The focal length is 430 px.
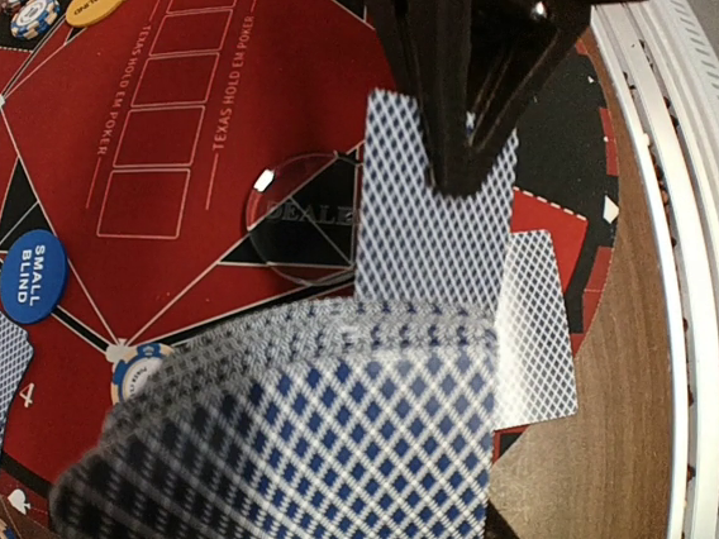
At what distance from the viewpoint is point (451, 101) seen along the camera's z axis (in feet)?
0.36

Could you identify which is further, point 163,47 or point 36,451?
point 163,47

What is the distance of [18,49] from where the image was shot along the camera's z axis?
21.2 centimetres

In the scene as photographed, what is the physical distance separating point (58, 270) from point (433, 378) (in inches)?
7.71

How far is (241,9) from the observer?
216mm

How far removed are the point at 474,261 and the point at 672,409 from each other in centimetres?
15.0

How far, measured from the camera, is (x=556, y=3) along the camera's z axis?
3.98 inches

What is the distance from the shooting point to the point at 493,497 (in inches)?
6.31

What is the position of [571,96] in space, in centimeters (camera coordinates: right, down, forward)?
(12.0, -9.8, 20.7)

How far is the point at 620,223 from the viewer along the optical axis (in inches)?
7.56

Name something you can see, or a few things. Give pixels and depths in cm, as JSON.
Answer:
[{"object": "orange button", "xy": [96, 0], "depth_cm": 21.6}, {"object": "blue button", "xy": [33, 277], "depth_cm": 17.0}]

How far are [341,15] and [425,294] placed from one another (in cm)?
17.9

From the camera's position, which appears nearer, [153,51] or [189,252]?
[189,252]

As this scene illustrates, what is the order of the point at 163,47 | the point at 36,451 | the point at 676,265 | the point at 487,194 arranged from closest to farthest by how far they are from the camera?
the point at 487,194 → the point at 36,451 → the point at 676,265 → the point at 163,47

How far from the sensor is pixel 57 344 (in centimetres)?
16.7

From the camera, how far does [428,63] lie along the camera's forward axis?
105 millimetres

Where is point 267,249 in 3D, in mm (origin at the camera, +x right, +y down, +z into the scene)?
(-39, -8, 177)

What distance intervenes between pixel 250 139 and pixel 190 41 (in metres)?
0.09
